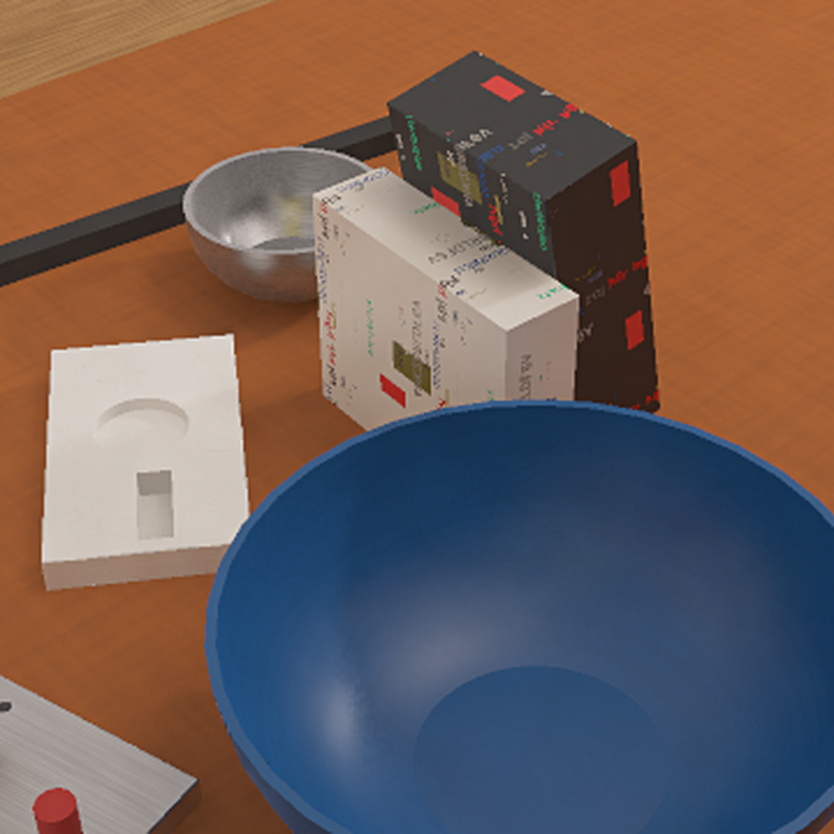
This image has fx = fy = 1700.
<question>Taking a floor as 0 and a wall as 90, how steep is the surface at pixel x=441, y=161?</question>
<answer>About 79 deg</answer>
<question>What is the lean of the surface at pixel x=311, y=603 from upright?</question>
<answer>About 33 deg</answer>
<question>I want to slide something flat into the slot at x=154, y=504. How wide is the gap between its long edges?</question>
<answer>About 1.2 centimeters</answer>
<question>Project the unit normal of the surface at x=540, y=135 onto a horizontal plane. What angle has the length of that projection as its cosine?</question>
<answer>About 79 deg</answer>
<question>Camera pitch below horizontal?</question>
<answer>About 39 deg</answer>
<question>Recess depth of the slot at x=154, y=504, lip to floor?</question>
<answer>About 1.0 centimeters</answer>
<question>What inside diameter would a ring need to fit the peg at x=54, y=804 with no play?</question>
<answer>About 1.1 centimeters</answer>
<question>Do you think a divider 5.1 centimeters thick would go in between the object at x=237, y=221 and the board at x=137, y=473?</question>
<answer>No</answer>
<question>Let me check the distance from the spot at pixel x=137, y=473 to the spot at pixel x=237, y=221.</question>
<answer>About 16.2 centimeters</answer>
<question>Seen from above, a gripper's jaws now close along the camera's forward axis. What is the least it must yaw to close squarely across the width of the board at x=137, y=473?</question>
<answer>About 82 deg</answer>
